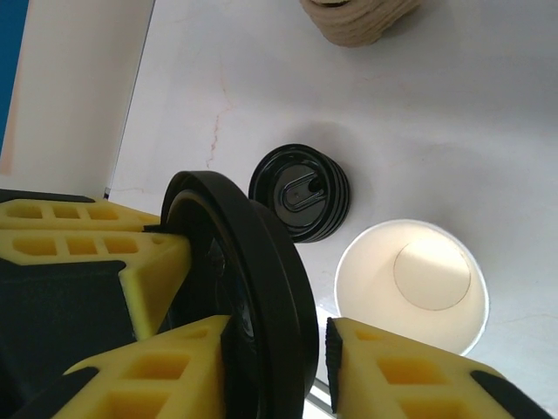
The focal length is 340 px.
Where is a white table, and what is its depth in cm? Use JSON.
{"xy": [453, 113], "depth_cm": 29.2}
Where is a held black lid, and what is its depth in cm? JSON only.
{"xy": [253, 262], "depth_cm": 7.7}
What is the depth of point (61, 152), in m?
0.554
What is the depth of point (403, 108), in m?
0.314
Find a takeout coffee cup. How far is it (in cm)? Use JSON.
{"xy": [410, 284], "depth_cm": 30.0}
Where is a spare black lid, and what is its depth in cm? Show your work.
Location: (299, 192)
Opposite edges: (266, 155), (340, 225)
Size in pixels = √((340 − 266)² + (225 − 155)²) = 102 px
Actual size ≈ 9.5 cm
Depth = focal length × actual size / size in pixels = 340 × 9.5 / 102 = 31.7 cm
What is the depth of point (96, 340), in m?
0.100
